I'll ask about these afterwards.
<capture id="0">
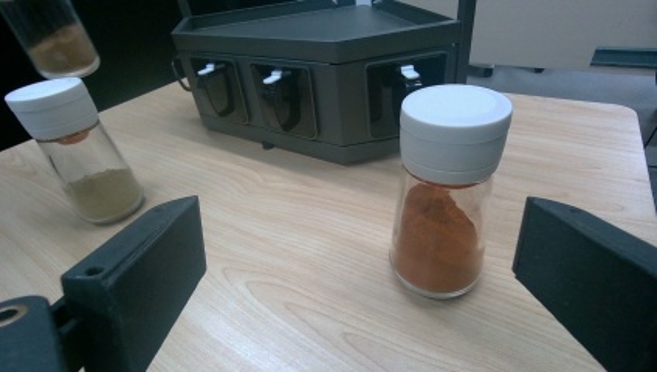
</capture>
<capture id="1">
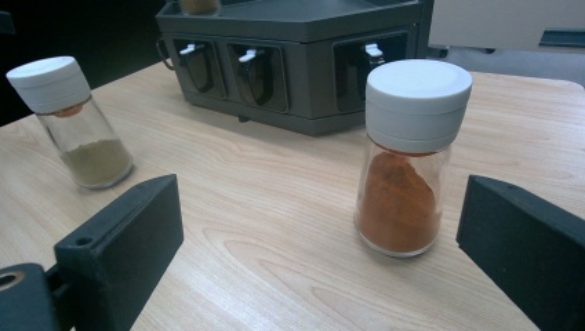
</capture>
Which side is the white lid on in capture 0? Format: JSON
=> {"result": "left"}
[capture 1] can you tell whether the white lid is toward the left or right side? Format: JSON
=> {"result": "left"}
